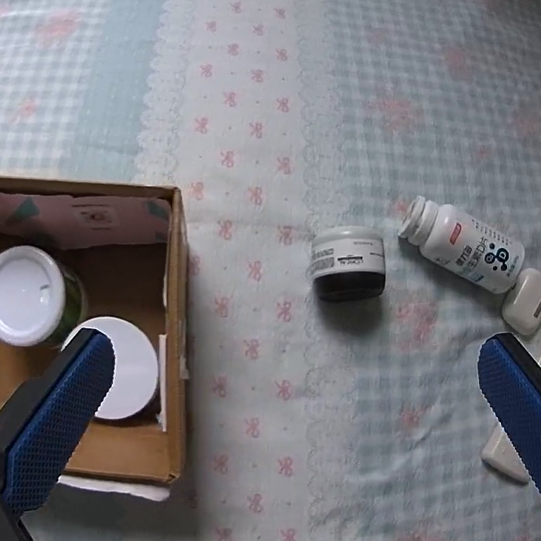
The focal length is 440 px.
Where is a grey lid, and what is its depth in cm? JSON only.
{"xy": [347, 234], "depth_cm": 31.4}
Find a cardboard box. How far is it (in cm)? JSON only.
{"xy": [175, 344], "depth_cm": 22.3}
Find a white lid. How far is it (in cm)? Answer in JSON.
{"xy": [24, 298], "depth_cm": 25.1}
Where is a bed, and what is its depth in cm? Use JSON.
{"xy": [299, 27], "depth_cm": 42.8}
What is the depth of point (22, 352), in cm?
27.7
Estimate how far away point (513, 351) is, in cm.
9.7
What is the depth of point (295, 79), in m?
0.404
